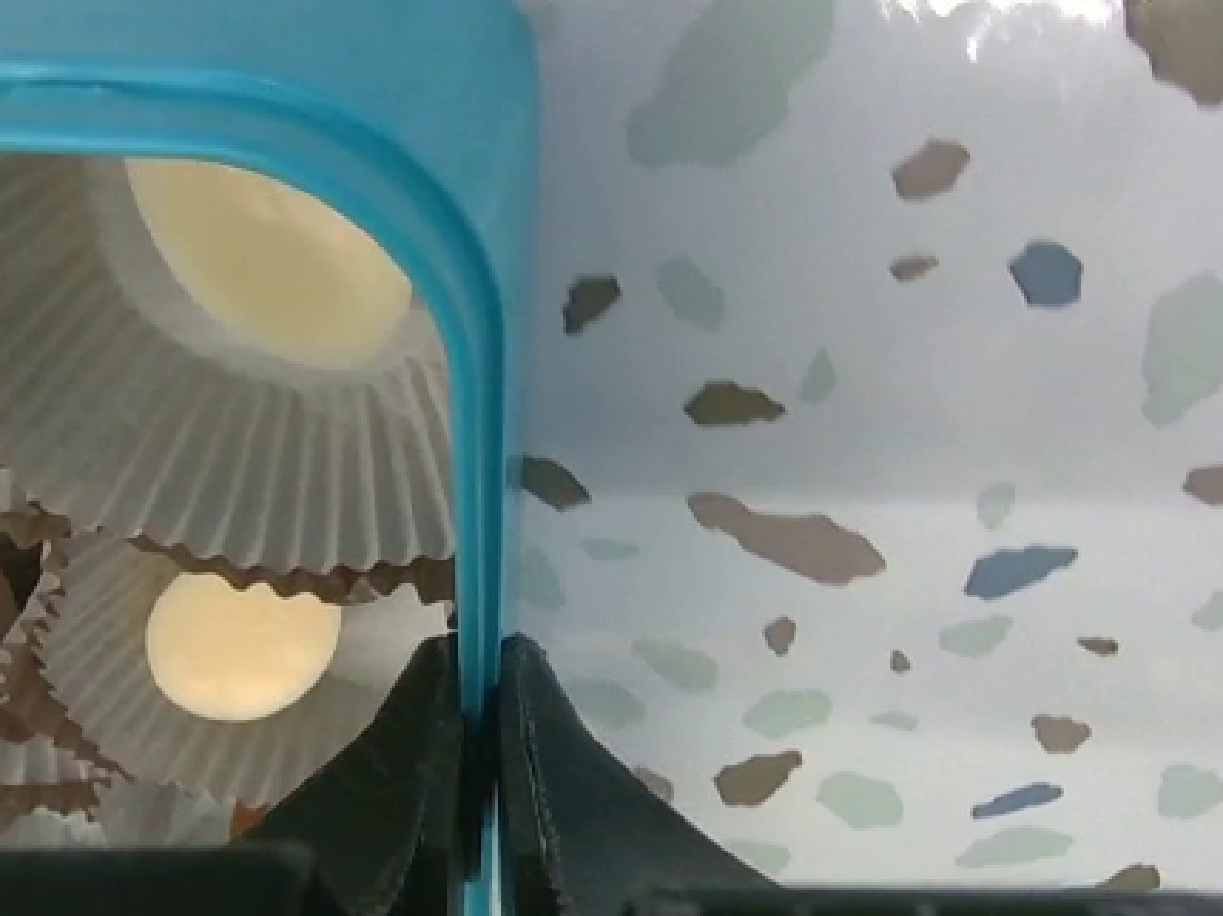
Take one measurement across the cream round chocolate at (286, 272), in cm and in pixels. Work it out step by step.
Actual span ≈ 3.6 cm
Opposite edges: (133, 196), (395, 327)
Span in pixels = √((395 - 133)² + (327 - 196)²) = 293 px
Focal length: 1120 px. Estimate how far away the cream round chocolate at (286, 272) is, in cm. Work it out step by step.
Depth = focal length × actual span / span in pixels = 1120 × 3.6 / 293 = 13.8 cm
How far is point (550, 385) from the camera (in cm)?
15.7
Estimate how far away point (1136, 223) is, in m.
0.129
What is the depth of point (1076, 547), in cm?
16.1
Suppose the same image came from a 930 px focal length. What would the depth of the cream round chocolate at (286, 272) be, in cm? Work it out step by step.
Depth = focal length × actual span / span in pixels = 930 × 3.6 / 293 = 11.4 cm
